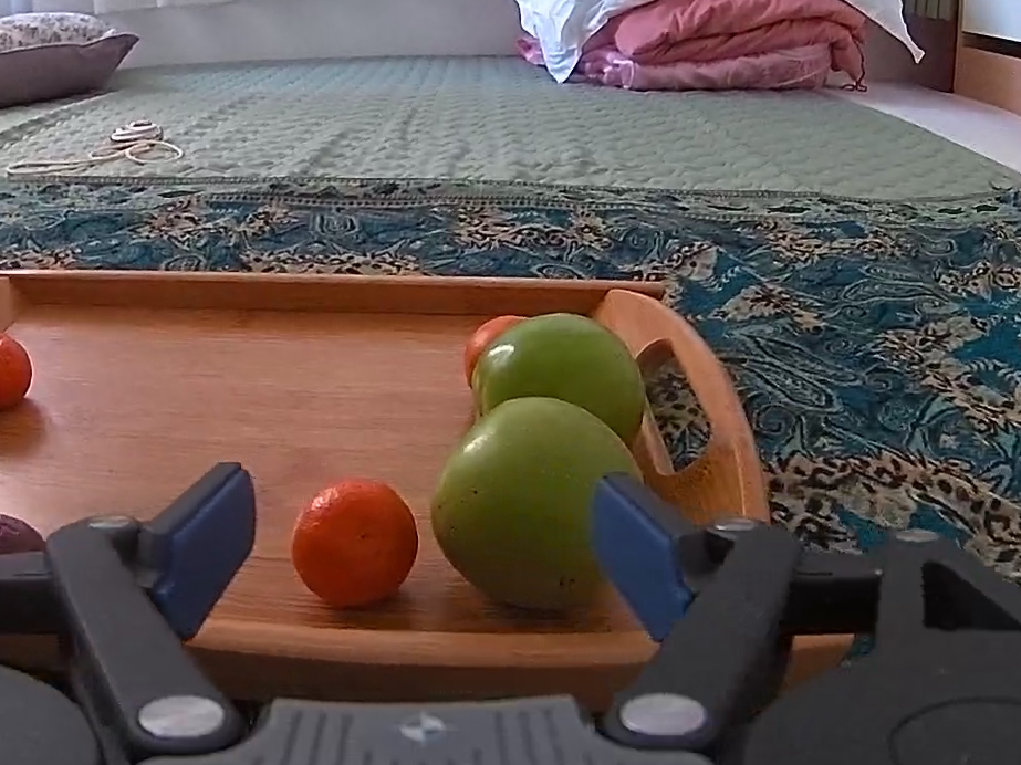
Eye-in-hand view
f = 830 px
- the orange fruit seen at (353, 546) - width (millimeters): 35
- farther one between the wooden tray seen at (310, 381) and the orange fruit seen at (353, 546): wooden tray
